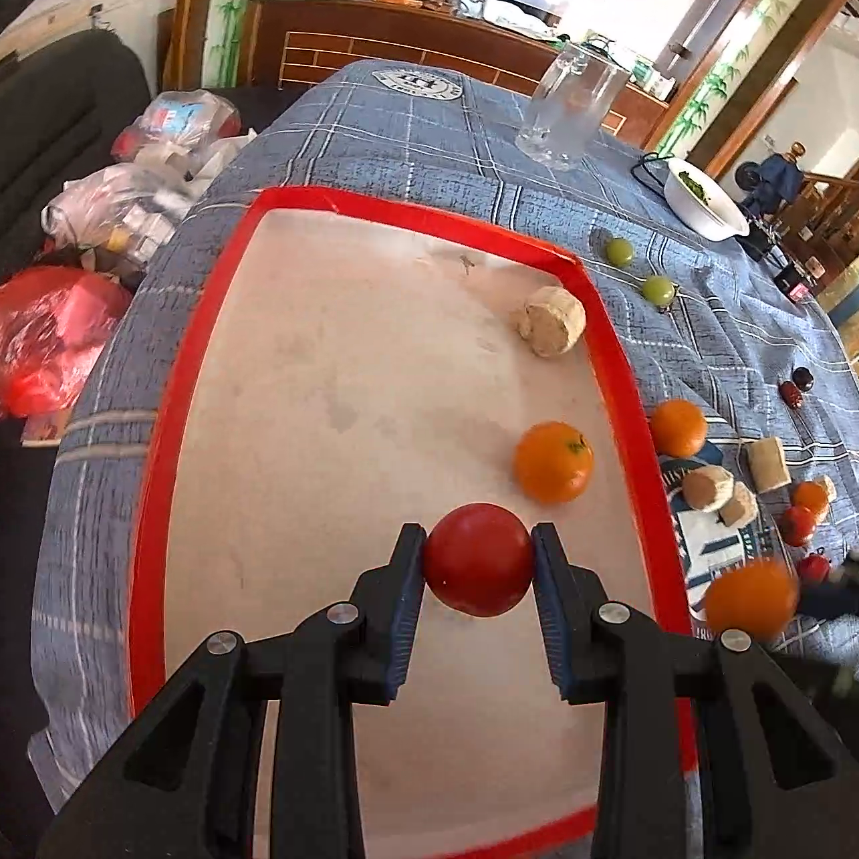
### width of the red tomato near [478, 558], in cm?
3.1 cm

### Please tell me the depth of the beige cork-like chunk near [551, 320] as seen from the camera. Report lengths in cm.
20.6 cm

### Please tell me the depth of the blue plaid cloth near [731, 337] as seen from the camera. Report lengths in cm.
32.3 cm

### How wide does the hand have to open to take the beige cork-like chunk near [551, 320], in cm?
3.5 cm

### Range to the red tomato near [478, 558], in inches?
4.1 in

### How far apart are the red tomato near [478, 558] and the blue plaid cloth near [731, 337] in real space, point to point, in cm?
34.2 cm

